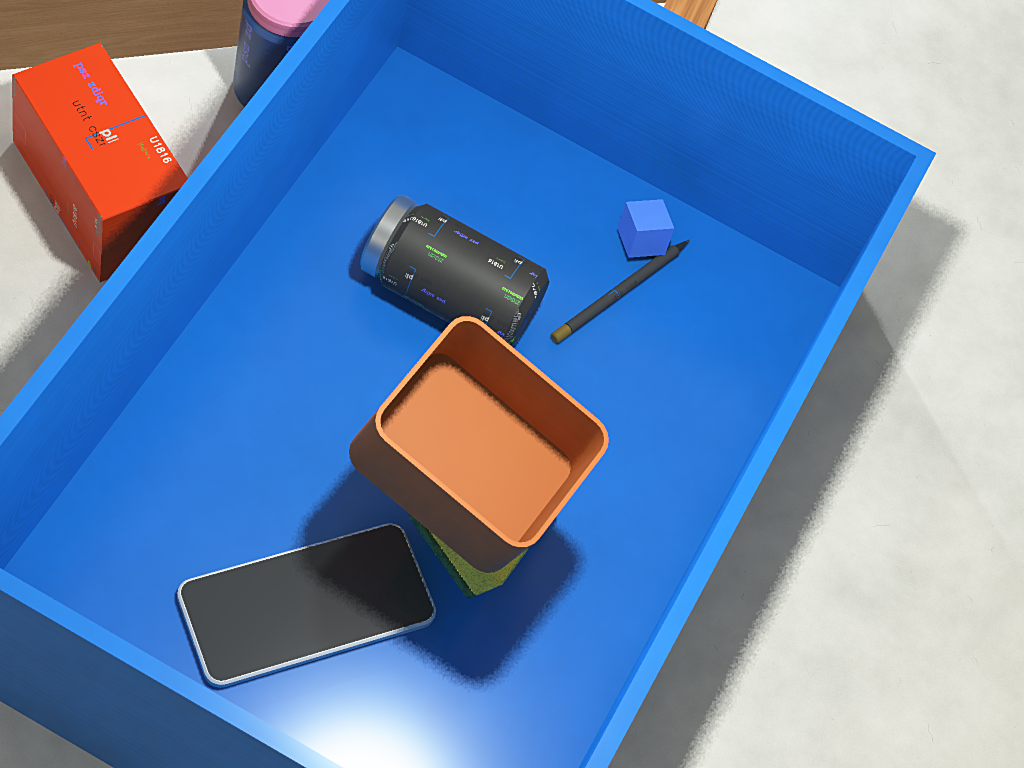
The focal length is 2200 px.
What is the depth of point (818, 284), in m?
1.627
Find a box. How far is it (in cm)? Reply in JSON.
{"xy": [93, 153], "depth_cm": 147.5}
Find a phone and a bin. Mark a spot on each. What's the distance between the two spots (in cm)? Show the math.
Phone: at (305, 604), depth ≈ 141.5 cm
Bin: at (479, 445), depth ≈ 139.0 cm
Offset in the image plane ≈ 15.2 cm
Depth offset = 141.5 − 139.0 = 2.5 cm
Distance = √(offset in the image plane² + depth offset²) = √(15.2² + 2.5²) = 15.4 cm
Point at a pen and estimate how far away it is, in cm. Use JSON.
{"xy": [616, 293], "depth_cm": 157.9}
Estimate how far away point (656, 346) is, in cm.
157.3
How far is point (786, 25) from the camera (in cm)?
175.1
